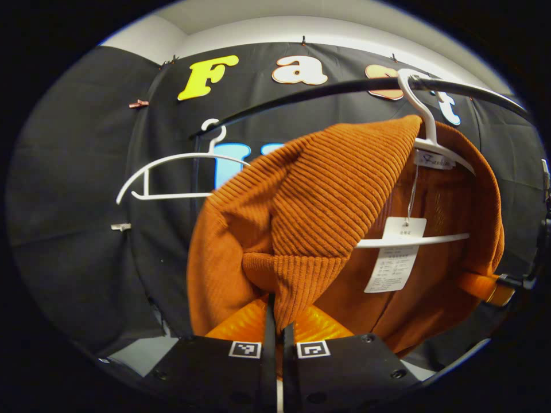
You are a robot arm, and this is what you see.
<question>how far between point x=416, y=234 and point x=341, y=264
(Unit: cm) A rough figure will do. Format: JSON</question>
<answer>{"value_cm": 9}</answer>
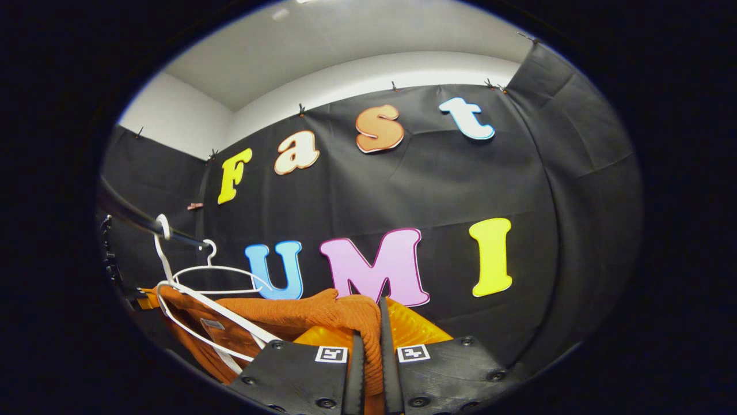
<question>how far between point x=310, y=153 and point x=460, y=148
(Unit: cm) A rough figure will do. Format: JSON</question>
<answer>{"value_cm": 63}</answer>
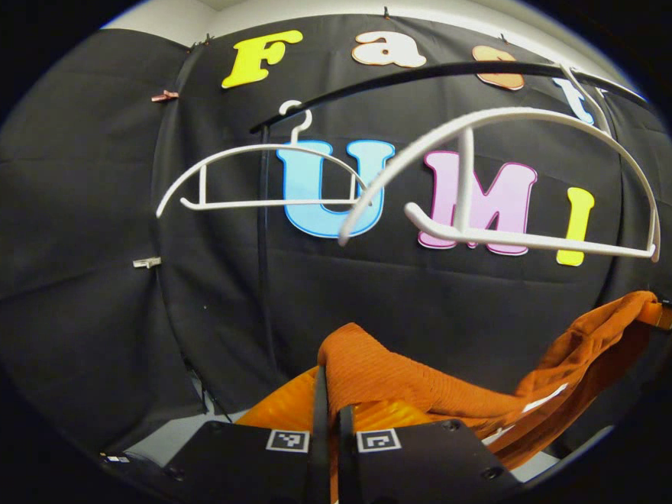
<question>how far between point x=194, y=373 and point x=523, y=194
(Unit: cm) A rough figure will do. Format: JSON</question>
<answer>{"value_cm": 144}</answer>
